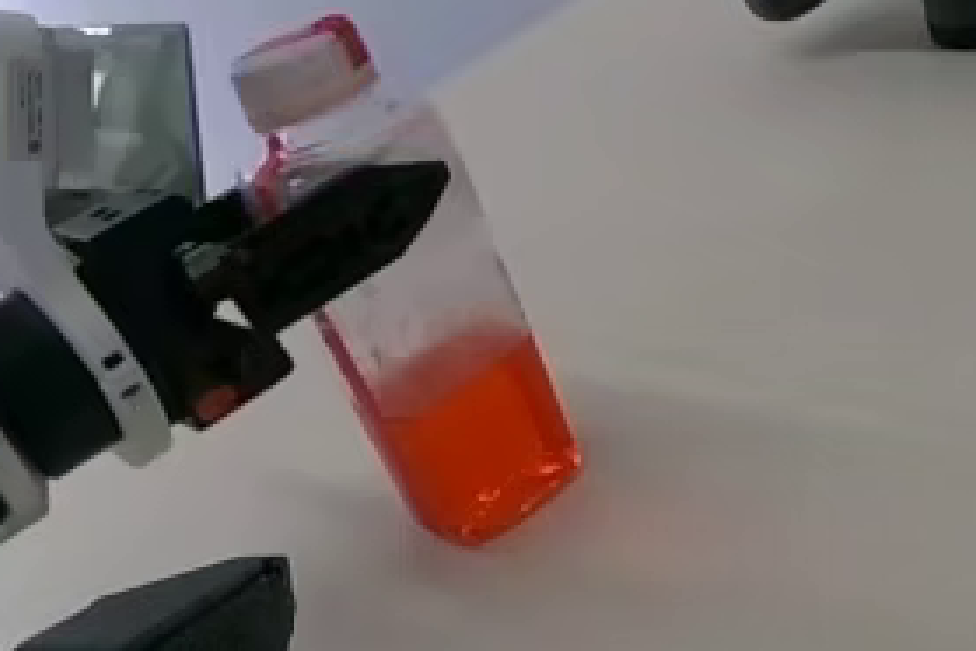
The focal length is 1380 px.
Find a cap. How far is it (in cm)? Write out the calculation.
Position in the image: (309, 68)
Edges: (238, 101), (364, 47)
Apparent size = √((364 − 238)² + (101 − 47)²) = 137 px
Actual size ≈ 3.7 cm
Depth = focal length × actual size / apparent size = 1380 × 3.7 / 137 = 37.3 cm
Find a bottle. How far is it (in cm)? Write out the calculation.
Position in the image: (435, 348)
Edges: (289, 35), (520, 518)
Apparent size = √((520 − 289)² + (518 − 35)²) = 535 px
Actual size ≈ 15.6 cm
Depth = focal length × actual size / apparent size = 1380 × 15.6 / 535 = 40.2 cm
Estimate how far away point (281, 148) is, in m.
0.377
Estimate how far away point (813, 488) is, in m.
0.393
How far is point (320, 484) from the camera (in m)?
0.480
